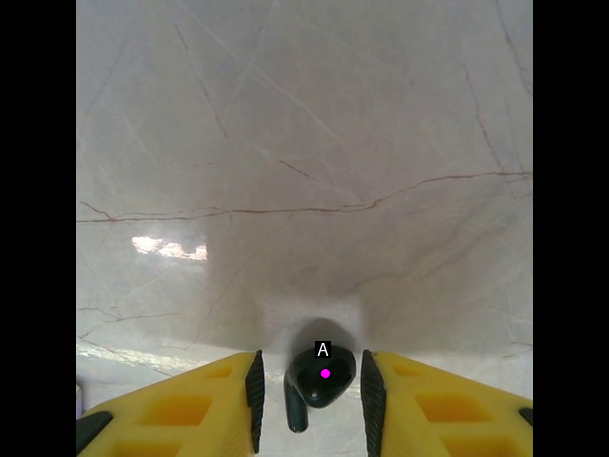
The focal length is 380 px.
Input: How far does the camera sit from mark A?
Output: Approx. 9 centimeters.
